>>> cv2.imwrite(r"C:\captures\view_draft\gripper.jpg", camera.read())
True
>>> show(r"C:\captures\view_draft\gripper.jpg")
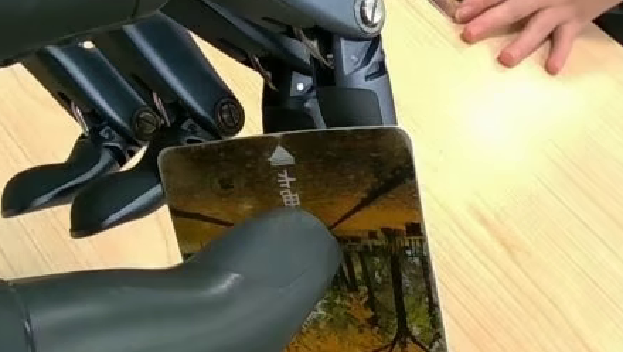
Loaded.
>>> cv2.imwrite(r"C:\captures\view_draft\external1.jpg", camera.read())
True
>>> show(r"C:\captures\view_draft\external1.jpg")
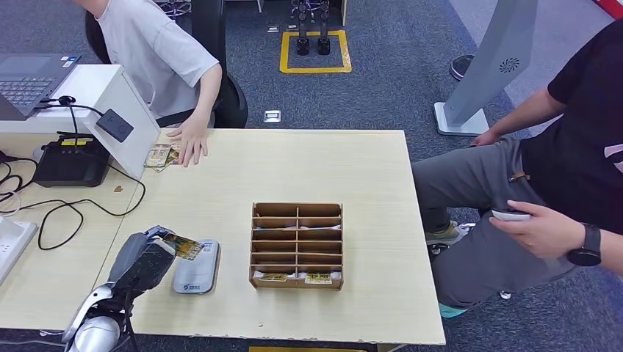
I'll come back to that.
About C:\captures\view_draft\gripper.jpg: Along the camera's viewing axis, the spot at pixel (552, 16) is 17.0 inches out.
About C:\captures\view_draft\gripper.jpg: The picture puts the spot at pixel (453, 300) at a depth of 11.2 inches.
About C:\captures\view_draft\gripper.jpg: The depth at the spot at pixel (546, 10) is 17.0 inches.
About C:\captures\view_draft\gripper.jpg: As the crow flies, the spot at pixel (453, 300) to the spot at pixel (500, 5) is 9.6 inches.
